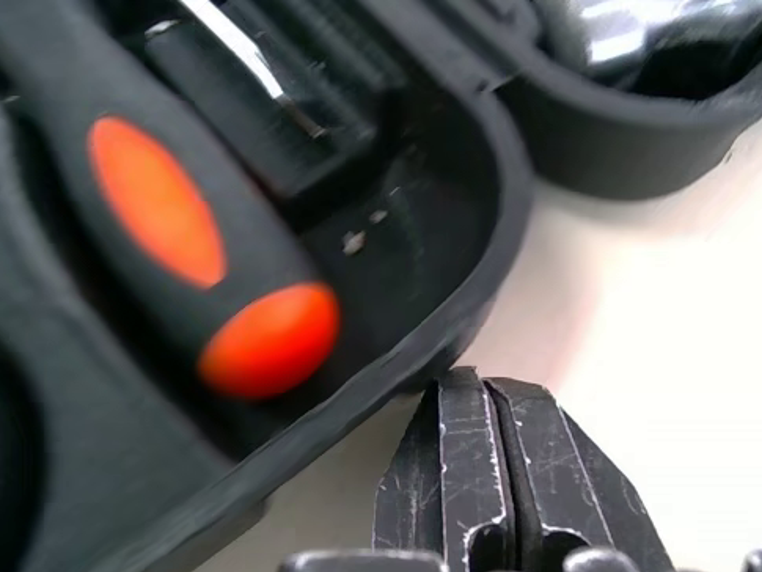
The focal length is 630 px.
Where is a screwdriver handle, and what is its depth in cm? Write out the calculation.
Pixel: (201, 253)
Endpoints: (87, 223), (210, 133)
Apparent size = √((210 - 87)² + (223 - 133)²) = 152 px
Real size ≈ 2.4 cm
Depth = focal length · real size / apparent size = 630 · 2.4 / 152 = 9.9 cm
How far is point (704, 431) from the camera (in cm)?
10.6
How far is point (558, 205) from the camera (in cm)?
12.2
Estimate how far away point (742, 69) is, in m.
0.111
